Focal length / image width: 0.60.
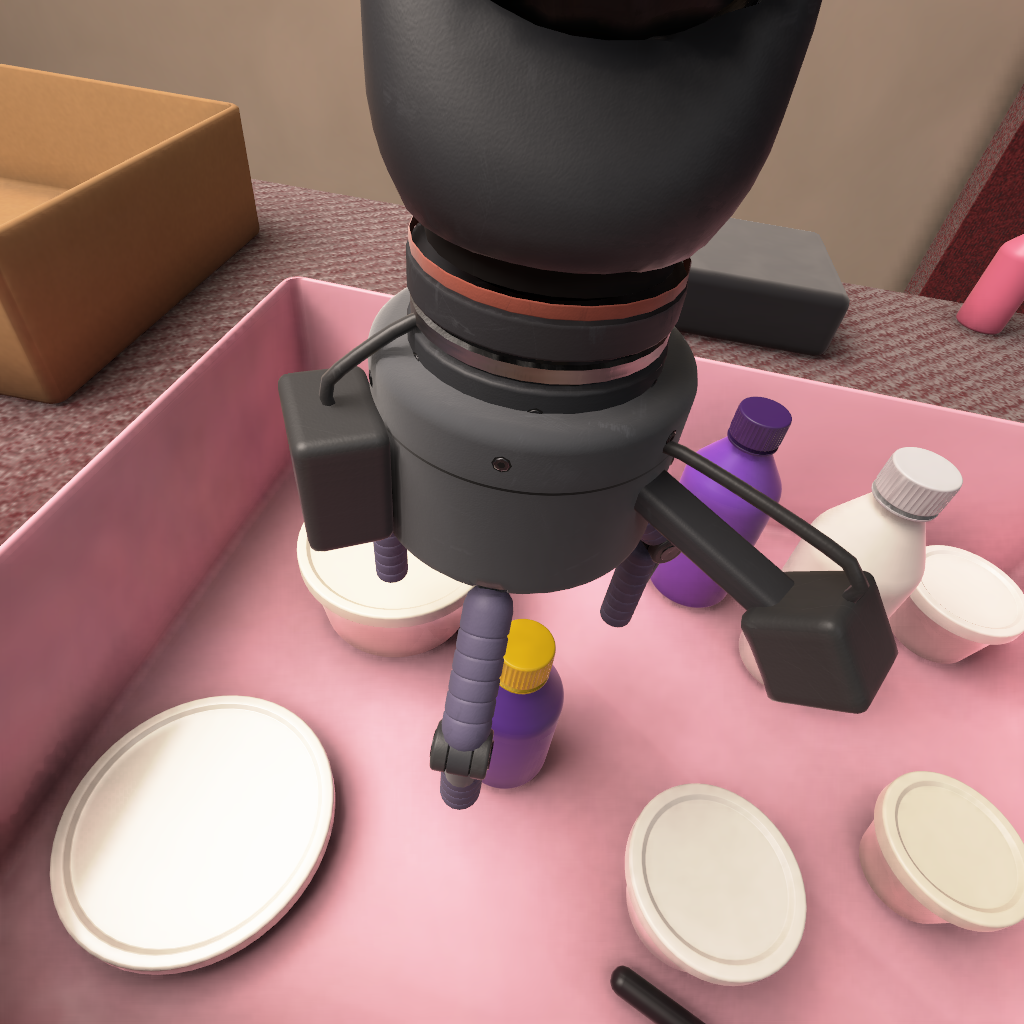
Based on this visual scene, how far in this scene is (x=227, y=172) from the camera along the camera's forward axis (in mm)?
652

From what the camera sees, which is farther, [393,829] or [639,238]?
[393,829]

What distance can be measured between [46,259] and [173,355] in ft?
0.386

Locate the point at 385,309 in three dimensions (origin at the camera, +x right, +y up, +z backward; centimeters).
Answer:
(-3.2, 5.1, -16.0)

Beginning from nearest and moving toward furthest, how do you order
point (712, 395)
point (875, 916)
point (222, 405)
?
point (875, 916) < point (222, 405) < point (712, 395)

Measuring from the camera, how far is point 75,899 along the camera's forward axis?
0.837 feet

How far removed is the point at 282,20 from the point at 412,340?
126.0 cm

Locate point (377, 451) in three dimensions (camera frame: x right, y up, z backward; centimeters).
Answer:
(-3.1, 1.4, -14.6)

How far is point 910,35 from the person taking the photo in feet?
3.112

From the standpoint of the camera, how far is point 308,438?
14.1 centimetres

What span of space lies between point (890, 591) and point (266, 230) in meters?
0.746

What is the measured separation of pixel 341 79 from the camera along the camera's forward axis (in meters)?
1.111

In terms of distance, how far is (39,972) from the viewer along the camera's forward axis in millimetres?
253

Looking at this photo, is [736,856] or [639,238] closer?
[639,238]

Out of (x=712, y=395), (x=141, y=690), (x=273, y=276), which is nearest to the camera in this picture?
(x=141, y=690)

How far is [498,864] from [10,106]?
895mm

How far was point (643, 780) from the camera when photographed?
33.2 centimetres

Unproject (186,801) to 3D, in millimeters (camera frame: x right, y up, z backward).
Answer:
(-146, -130, -285)

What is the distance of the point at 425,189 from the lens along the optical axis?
0.358ft

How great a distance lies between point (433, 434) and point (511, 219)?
1.87 inches

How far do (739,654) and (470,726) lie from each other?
27.2 centimetres

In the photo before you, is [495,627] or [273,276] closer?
[495,627]

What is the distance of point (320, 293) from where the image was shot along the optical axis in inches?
16.39
